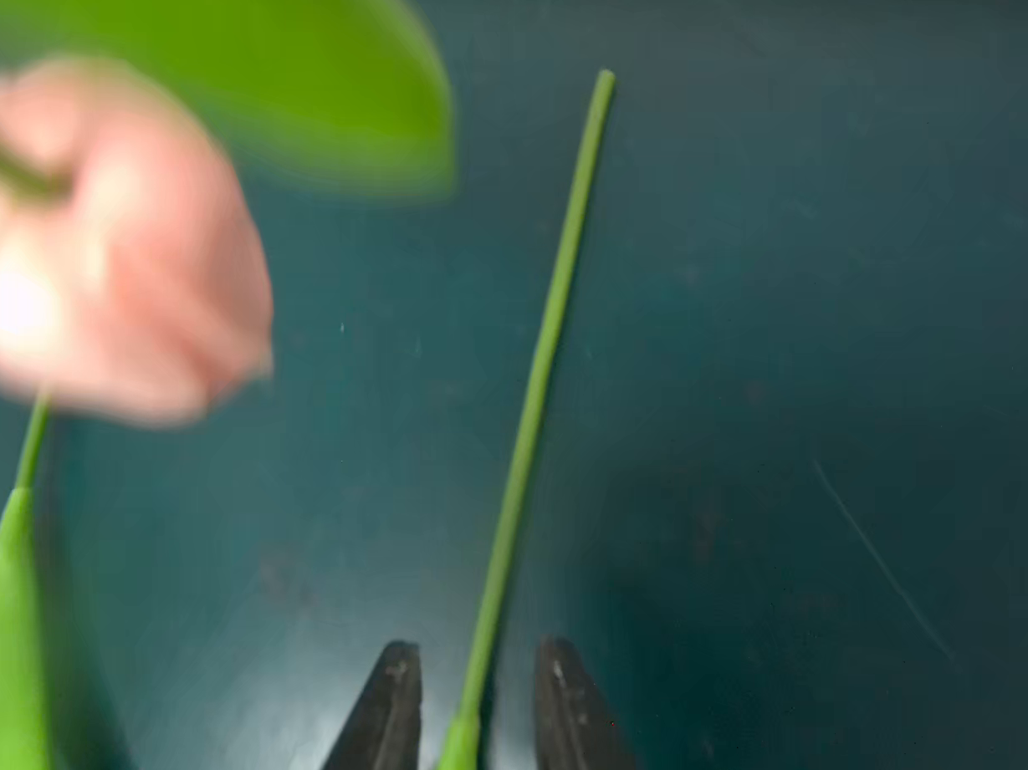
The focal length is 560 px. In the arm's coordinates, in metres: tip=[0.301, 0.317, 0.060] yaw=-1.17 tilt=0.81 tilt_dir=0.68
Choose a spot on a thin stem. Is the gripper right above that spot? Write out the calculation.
Thin stem: at (527, 437)
Spot straight below the gripper: (519, 641)
Error right in the image ≈ 0.004 m
Error up in the image ≈ 0.047 m
Image right, in the arm's axes = (cos(yaw), sin(yaw)) = (cos(-1.17), sin(-1.17)) = (0.390, -0.921)
Image up, in the arm's axes = (-sin(yaw), cos(yaw)) = (0.921, 0.390)
Move = error right × image right + error up × image up = 0.004 × (0.390, -0.921) + 0.047 × (0.921, 0.390) = (0.045, 0.015) m
Target = tip + move = (0.301, 0.317) + (0.045, 0.015) = (0.346, 0.332) m
Length of the move = √(0.045² + 0.015²) = 0.047 m
Lined up (within 0.02 m)? 0.047 ≥ 0.02, so no
